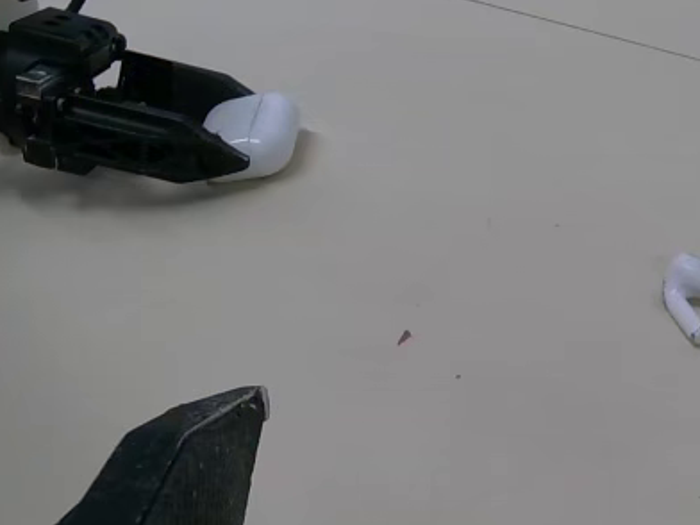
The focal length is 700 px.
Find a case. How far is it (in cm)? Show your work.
Position in the image: (258, 129)
Edges: (224, 140), (298, 130)
Size in the image = sqrt((298 - 224)**2 + (140 - 130)**2) = 75 px
Real size ~ 3.2 cm
Depth = focal length * real size / size in the image = 700 * 3.2 / 75 = 29.9 cm
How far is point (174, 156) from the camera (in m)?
0.285
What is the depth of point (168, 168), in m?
0.287
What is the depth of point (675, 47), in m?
0.357
